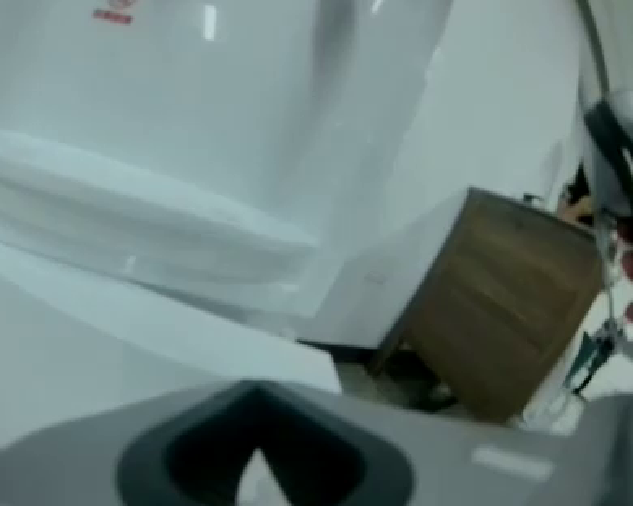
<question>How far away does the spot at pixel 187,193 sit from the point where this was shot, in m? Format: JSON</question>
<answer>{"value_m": 0.13}</answer>
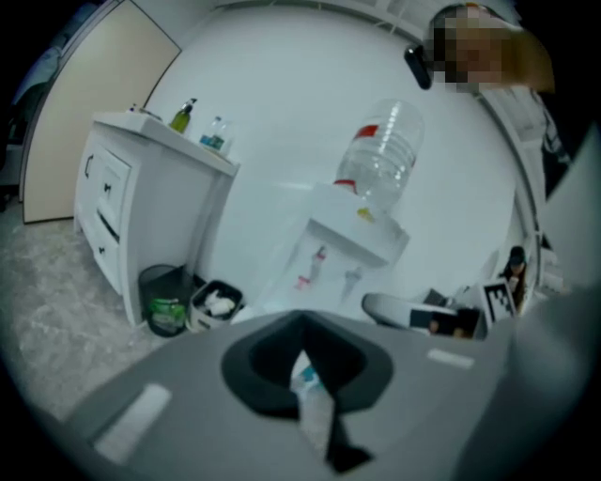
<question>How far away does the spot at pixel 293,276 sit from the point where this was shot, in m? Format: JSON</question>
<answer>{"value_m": 0.40}</answer>
